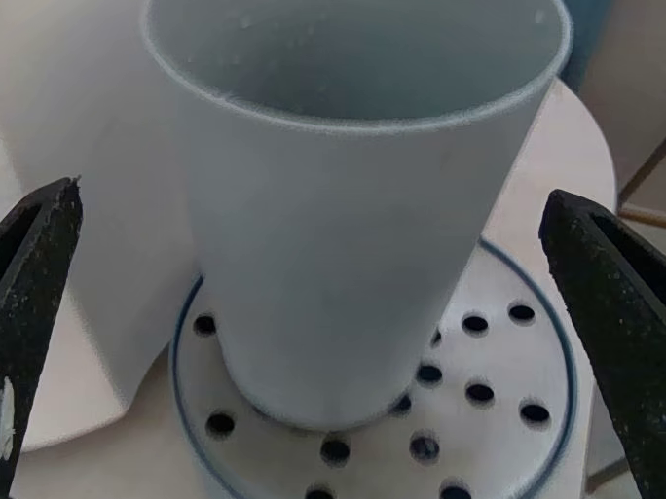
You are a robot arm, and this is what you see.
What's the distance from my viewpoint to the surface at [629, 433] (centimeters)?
9.8 cm
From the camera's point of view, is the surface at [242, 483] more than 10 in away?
no
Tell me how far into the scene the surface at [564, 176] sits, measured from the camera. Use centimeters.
32.7 cm
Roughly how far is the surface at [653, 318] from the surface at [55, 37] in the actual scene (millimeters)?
119 mm
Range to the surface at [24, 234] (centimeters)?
10.6 cm
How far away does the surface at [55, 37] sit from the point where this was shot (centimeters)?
12.5 cm
